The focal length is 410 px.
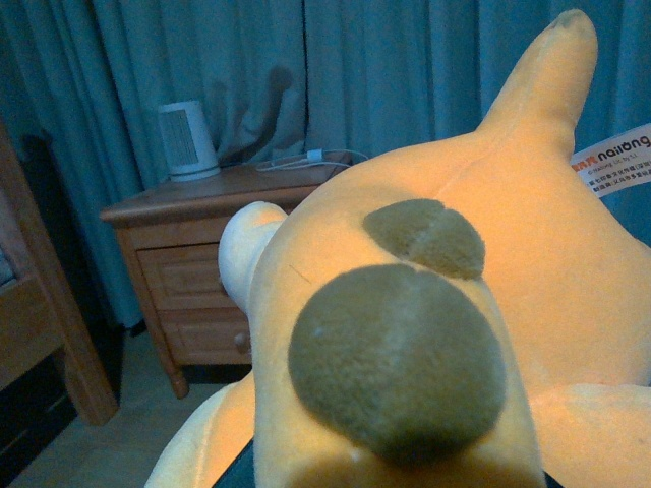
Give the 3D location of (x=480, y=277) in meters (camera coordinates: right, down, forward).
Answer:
(0.028, 0.005, 0.074)

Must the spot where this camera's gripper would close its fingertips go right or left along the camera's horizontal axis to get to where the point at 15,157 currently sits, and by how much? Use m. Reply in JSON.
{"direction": "left", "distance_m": 0.610}

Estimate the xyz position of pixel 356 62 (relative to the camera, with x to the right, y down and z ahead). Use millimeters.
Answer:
(72, -433, 938)

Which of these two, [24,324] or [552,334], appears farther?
[24,324]

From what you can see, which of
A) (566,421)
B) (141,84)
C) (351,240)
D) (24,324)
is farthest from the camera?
(141,84)

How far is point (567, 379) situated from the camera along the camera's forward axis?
102 mm

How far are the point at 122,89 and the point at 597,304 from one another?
1198mm

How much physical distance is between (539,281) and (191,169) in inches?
40.23

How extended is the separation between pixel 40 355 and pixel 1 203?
12.30 inches

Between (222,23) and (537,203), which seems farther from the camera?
(222,23)

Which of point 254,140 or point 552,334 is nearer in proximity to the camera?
point 552,334

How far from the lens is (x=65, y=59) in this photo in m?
1.074

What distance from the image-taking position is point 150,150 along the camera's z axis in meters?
1.107

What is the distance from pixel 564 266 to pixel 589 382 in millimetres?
30

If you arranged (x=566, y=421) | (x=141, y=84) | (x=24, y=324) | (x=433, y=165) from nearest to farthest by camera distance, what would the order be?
(x=566, y=421) < (x=433, y=165) < (x=24, y=324) < (x=141, y=84)

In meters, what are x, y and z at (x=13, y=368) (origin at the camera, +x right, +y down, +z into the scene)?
(-0.596, 0.230, 0.766)

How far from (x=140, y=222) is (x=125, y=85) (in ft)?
1.467

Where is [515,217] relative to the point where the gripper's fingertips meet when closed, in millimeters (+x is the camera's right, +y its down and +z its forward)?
(45, -31, 12)

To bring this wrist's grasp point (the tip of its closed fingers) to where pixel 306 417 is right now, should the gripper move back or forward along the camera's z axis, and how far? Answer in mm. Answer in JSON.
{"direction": "back", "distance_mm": 45}

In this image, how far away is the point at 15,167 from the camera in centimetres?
77.5

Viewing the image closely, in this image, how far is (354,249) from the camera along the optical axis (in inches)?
2.78

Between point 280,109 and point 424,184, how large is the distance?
0.983 m

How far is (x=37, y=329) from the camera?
82.2cm

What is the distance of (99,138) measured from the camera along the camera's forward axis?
1.141m

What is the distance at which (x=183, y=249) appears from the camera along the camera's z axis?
84.5 centimetres

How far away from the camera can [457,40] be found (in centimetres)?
83.5

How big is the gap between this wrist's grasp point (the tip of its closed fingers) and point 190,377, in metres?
1.109
